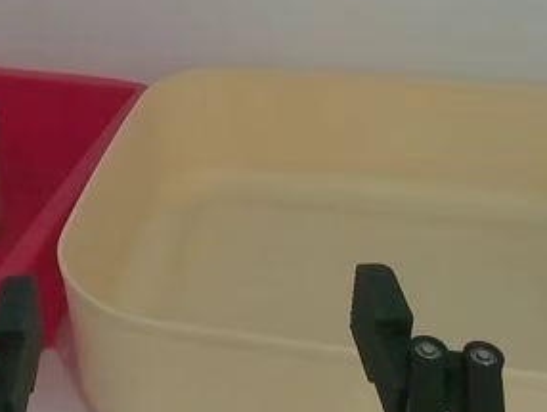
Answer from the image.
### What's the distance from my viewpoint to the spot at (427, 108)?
47.8 cm

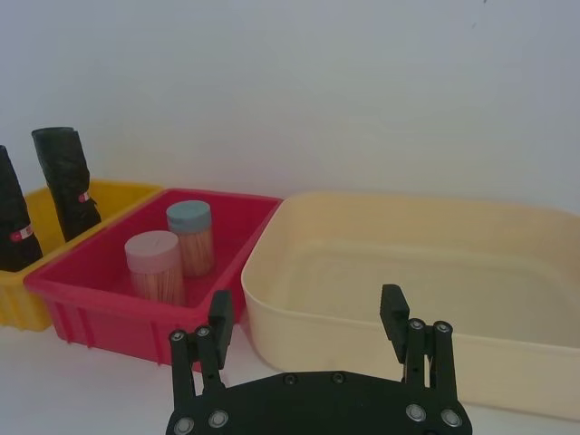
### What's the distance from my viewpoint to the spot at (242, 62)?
48.3 cm

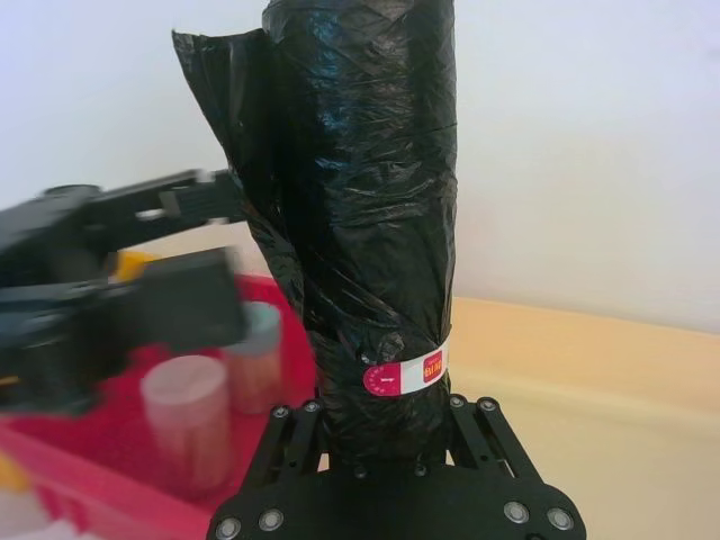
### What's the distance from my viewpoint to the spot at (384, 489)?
10.6 cm

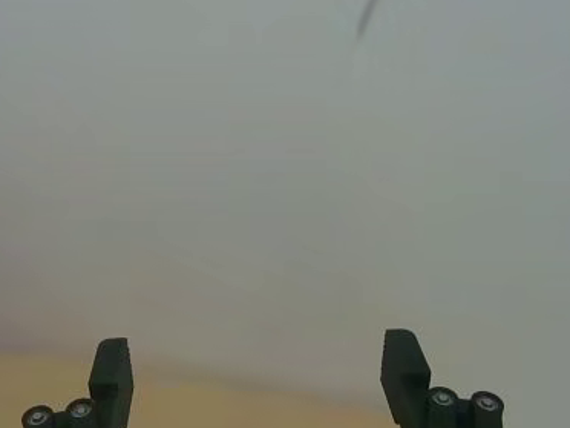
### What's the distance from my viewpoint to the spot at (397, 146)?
37.3 cm

